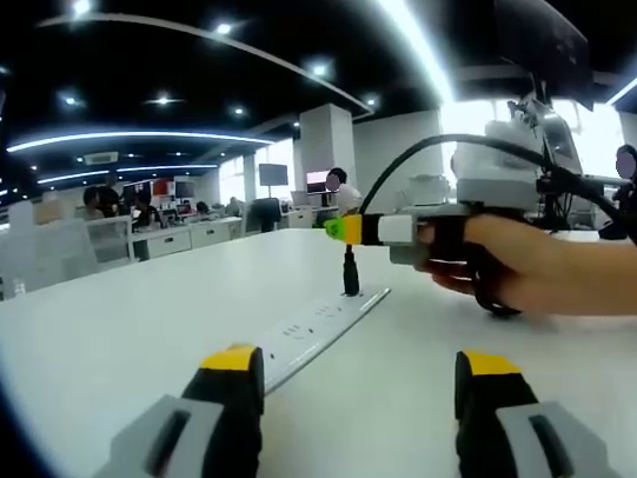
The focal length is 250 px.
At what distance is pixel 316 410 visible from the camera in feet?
0.370

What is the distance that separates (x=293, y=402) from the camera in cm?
12.1

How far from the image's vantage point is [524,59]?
1784 mm

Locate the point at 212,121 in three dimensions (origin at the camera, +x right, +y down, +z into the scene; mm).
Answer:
(-2304, -2397, 4479)

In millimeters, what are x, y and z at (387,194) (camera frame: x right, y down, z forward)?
(1451, -931, 5037)

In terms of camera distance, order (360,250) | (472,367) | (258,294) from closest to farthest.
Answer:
(472,367) < (258,294) < (360,250)

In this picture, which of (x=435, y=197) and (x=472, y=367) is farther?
(x=435, y=197)

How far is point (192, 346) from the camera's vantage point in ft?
0.590

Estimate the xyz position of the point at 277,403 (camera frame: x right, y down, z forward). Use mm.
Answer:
(-27, 95, 121)

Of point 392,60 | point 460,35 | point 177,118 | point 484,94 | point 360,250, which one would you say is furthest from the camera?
point 177,118

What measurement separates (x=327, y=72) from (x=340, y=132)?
3.830 feet

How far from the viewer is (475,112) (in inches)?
134.48

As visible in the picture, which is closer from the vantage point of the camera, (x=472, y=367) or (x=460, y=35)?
(x=472, y=367)

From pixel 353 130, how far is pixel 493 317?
5.816 m

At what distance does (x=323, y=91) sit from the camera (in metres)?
3.803

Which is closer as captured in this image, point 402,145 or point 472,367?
point 472,367

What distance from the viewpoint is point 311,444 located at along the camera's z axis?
8.9cm

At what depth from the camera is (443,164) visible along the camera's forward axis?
4188mm

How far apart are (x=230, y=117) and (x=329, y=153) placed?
7.690 feet

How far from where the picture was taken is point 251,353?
0.327 ft

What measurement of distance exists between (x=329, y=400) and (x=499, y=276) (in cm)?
14.6

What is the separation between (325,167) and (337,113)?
102.4cm

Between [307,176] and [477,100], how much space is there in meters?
3.432
